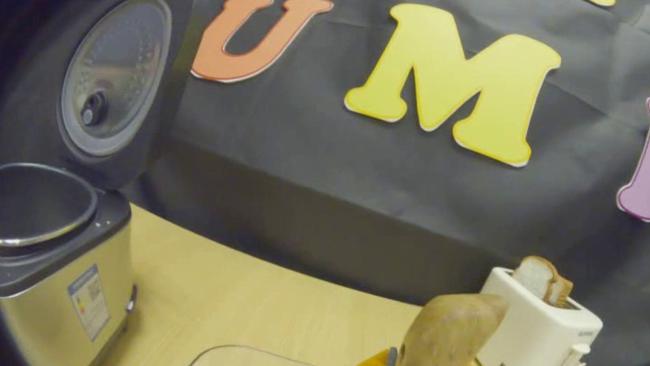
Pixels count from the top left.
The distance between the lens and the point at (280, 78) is 0.588m.
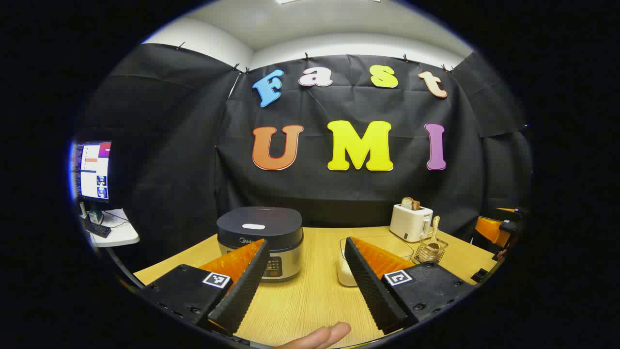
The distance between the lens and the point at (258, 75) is 0.891m.
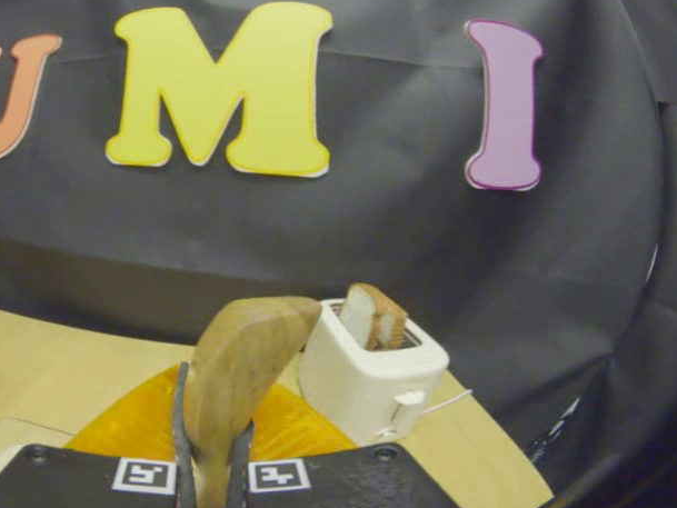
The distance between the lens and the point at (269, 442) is 0.086m.
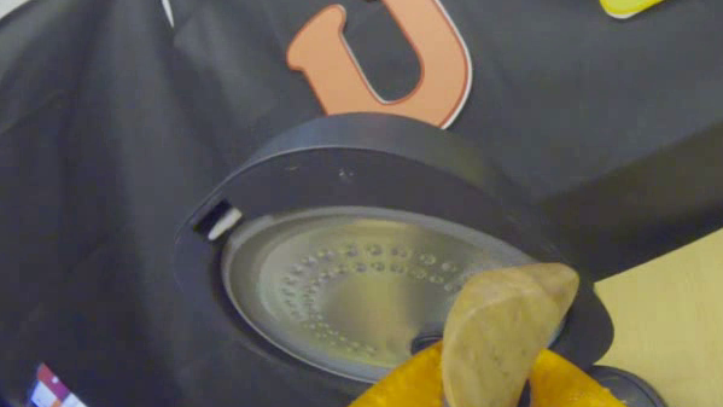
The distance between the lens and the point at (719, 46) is 0.281m.
